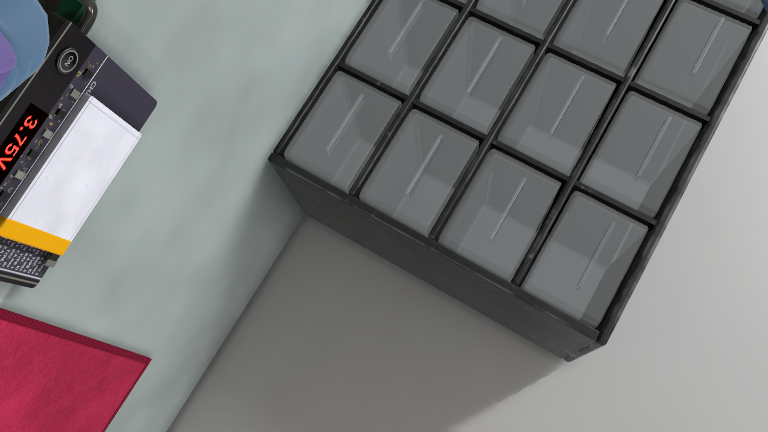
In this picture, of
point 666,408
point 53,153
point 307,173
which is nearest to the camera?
point 53,153

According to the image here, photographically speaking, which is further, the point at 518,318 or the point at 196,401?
the point at 196,401

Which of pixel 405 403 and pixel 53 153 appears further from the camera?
pixel 405 403

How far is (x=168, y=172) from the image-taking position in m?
0.453

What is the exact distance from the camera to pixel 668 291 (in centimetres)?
68.5

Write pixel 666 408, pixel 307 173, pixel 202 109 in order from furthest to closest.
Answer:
pixel 666 408 → pixel 307 173 → pixel 202 109

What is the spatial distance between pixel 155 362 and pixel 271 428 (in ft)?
0.502

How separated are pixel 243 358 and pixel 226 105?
0.313 metres

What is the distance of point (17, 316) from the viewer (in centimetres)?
38.1

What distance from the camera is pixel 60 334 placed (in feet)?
1.400

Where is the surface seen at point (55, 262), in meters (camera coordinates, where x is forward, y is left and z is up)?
(0.370, 0.171, -0.024)

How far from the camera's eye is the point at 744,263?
27.02 inches

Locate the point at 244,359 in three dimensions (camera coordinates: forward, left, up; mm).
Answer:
(702, 138, -142)

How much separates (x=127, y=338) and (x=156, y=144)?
16.7 cm

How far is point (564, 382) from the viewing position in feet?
2.198

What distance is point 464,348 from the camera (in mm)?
687

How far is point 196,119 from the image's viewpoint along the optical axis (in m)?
0.452

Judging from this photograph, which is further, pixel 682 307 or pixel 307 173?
pixel 682 307

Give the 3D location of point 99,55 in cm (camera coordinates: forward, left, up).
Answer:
(32.9, 13.2, 7.4)

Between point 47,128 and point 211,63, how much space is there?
13.4 centimetres

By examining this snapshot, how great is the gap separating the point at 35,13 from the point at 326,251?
597 mm

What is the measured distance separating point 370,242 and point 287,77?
19.2cm

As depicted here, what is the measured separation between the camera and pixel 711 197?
707mm
